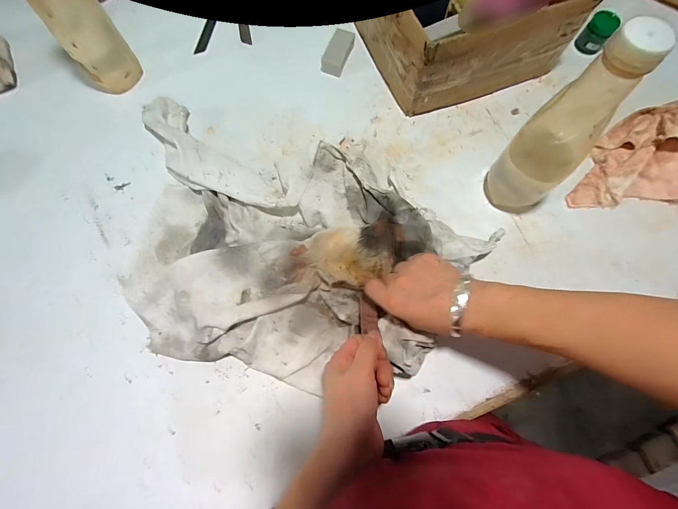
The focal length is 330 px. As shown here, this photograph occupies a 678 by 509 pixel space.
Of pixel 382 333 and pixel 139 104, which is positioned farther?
pixel 139 104

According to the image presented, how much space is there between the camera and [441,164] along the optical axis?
1.585 ft

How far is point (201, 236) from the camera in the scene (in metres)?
0.421

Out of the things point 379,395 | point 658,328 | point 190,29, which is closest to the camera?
point 658,328

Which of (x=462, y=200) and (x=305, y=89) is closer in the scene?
(x=462, y=200)

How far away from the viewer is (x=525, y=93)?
1.719 ft

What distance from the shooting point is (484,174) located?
0.472 metres

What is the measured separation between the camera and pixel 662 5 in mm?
597

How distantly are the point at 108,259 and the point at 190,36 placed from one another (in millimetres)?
391

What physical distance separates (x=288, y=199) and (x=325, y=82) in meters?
0.225

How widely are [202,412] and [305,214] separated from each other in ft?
0.868

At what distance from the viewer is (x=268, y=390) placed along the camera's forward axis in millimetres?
386

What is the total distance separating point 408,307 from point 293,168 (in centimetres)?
23.7

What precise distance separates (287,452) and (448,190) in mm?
391

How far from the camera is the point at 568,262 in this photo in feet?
1.425

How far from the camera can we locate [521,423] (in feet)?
3.727

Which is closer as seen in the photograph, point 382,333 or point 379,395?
point 379,395

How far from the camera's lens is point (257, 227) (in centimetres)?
42.9

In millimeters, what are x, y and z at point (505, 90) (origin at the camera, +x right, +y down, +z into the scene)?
(263, -259, 524)

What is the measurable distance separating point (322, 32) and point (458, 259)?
430 mm

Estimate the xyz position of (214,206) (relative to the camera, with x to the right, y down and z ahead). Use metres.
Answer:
(-0.161, -0.062, 0.431)

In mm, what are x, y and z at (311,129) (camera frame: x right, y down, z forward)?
(-41, -186, 496)

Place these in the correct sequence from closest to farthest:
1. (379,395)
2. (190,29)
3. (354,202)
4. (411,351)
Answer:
(379,395)
(411,351)
(354,202)
(190,29)
